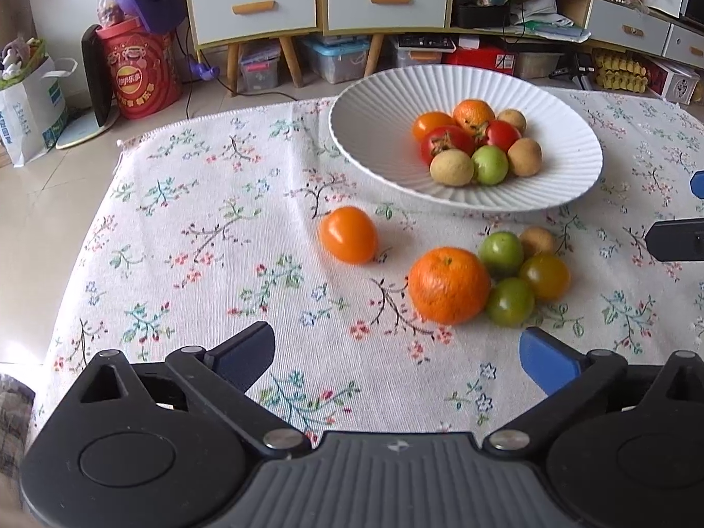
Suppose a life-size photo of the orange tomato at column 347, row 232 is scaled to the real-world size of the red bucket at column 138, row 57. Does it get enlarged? Yes
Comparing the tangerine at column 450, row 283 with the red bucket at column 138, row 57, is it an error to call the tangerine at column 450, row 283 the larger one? Yes
